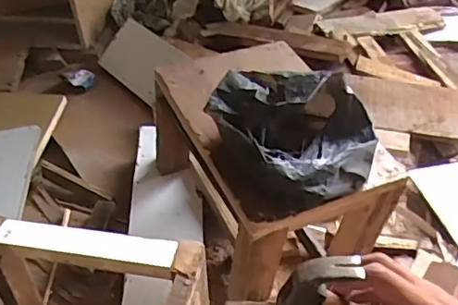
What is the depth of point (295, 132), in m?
0.62
